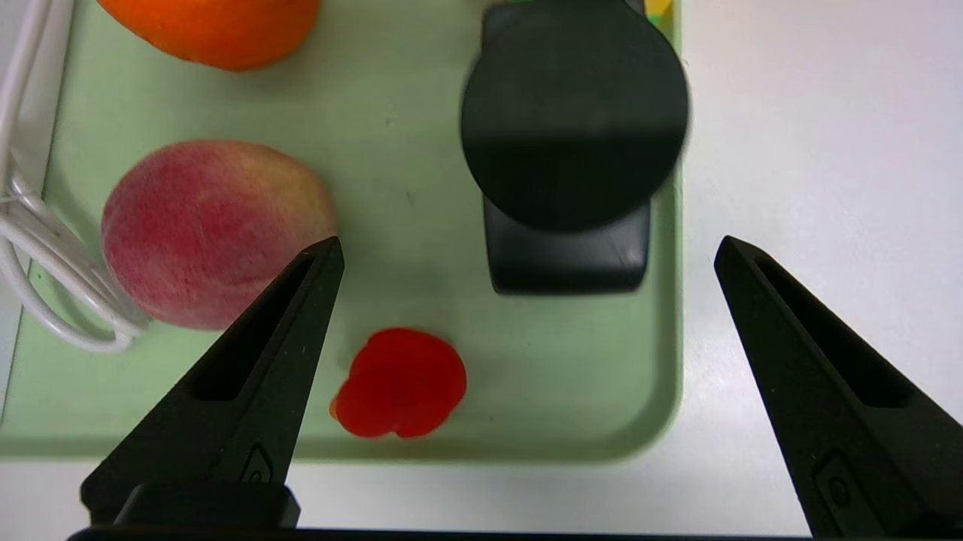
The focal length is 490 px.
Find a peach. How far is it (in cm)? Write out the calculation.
Location: (219, 207)
Endpoints: (127, 292), (286, 156)
Size in pixels = sqrt((286 - 127)^2 + (292 - 156)^2) = 209 px
True size: about 6.7 cm
Distance = focal length * true size / size in pixels = 490 * 6.7 / 209 = 15.7 cm
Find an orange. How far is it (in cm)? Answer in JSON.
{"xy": [232, 34], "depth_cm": 16.6}
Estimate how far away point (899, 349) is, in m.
0.20
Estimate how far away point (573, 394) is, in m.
0.21
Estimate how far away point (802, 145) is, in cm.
19.5
